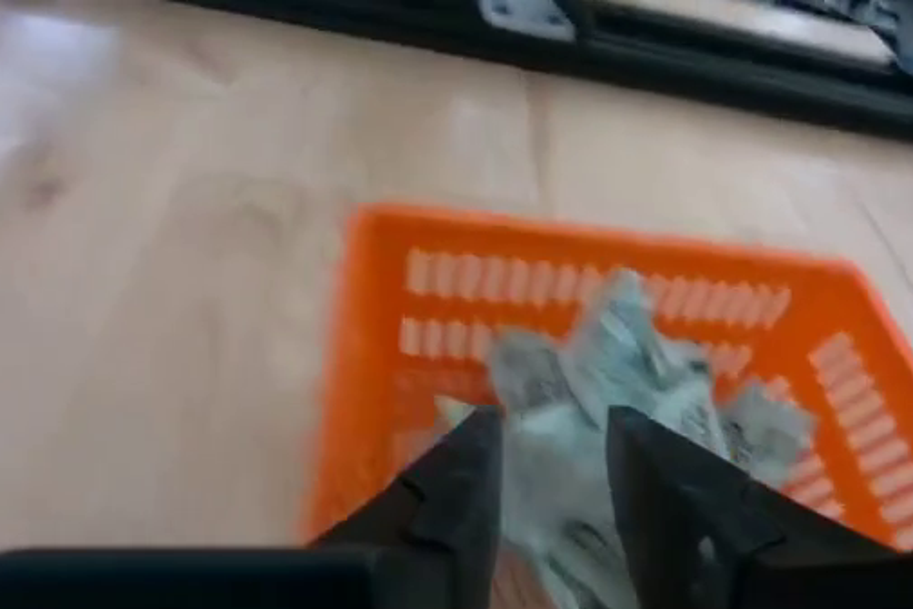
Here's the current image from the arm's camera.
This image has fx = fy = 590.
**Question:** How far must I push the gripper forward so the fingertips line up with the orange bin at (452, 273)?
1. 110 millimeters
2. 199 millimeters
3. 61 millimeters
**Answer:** 3. 61 millimeters

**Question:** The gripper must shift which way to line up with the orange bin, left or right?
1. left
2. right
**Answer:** 1. left

